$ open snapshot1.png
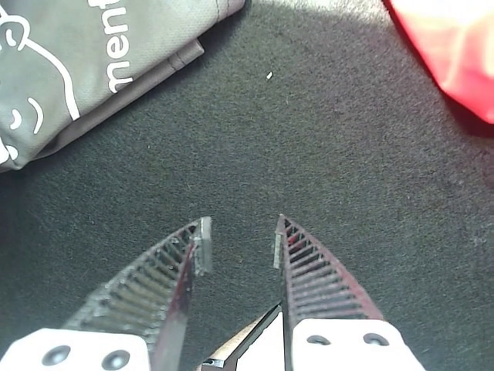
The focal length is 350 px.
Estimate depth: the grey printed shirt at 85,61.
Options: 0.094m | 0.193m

0.193m

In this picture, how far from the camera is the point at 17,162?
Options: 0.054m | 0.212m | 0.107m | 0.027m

0.212m

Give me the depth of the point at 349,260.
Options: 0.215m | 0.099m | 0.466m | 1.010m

0.215m

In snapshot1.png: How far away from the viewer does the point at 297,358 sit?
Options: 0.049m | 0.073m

0.073m

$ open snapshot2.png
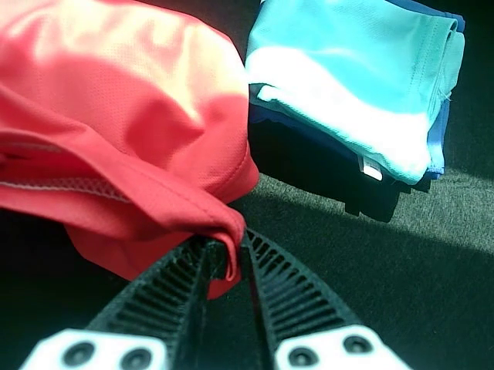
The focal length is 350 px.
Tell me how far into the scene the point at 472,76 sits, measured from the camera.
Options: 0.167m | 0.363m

0.363m

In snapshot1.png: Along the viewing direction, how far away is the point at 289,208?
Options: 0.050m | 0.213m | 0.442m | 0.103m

0.213m

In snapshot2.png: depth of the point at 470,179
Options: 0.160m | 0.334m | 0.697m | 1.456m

0.334m

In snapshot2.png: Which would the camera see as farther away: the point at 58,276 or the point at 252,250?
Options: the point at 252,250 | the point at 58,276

the point at 58,276

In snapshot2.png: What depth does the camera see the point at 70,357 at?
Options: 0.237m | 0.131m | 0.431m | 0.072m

0.072m

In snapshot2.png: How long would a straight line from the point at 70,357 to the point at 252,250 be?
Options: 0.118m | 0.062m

0.062m

